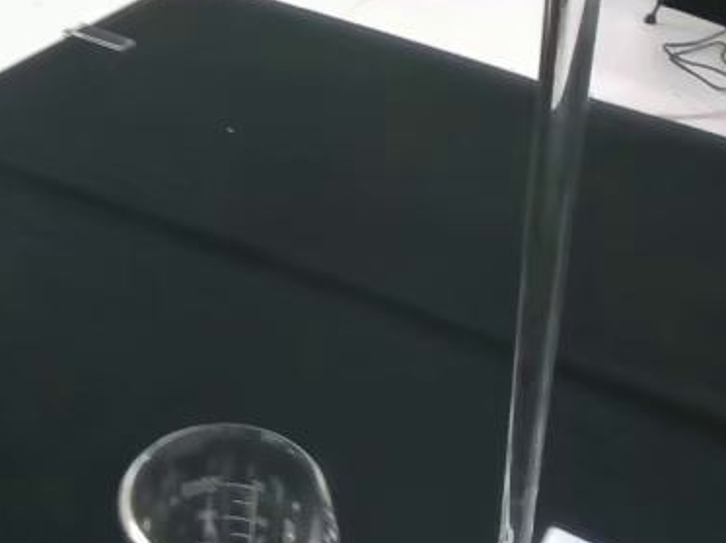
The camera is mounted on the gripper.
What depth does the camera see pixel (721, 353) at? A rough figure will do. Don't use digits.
Sixty-six centimetres
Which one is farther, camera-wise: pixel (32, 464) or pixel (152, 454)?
Pixel (32, 464)
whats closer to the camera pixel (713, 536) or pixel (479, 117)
Pixel (713, 536)
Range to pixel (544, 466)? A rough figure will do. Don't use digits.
Fifty-eight centimetres
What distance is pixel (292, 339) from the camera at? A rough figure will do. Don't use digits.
Sixty-three centimetres
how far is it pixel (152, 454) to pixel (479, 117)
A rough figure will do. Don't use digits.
Fifty-one centimetres
